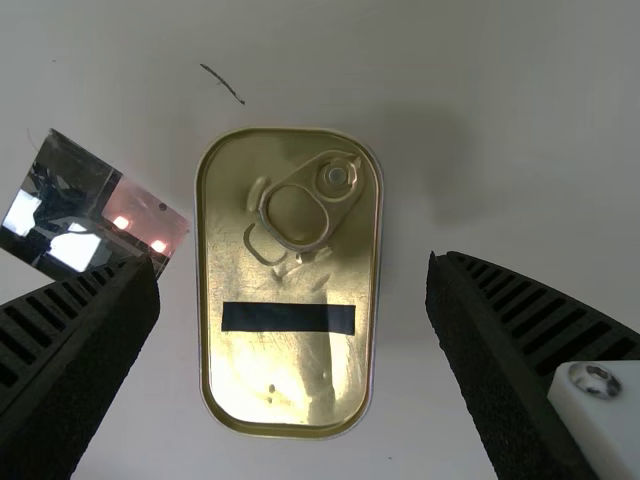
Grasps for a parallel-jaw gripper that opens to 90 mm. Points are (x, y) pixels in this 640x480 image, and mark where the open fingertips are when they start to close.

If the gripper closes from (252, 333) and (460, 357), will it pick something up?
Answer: No

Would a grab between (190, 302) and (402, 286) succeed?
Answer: Yes

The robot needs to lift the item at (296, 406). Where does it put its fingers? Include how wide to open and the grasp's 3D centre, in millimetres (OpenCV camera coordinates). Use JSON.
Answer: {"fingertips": [[191, 265], [401, 271]], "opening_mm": 79, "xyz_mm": [-10, 11, 148]}

